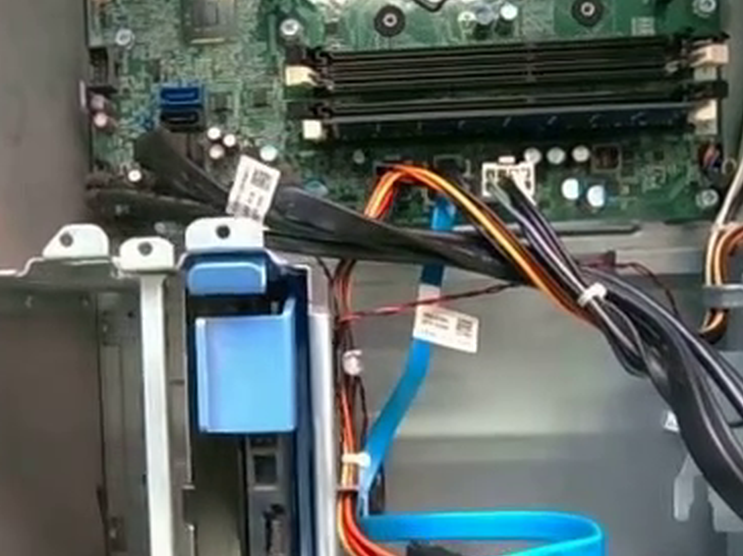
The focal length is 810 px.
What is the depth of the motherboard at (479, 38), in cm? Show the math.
Actual size ≈ 24.1 cm
Endpoints: (88, 38), (721, 38)
Apparent size = 721 − 88 = 633 px
Depth = focal length × actual size / apparent size = 810 × 24.1 / 633 = 30.8 cm
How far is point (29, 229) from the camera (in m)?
0.261
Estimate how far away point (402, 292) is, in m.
0.311
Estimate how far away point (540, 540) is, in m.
0.216
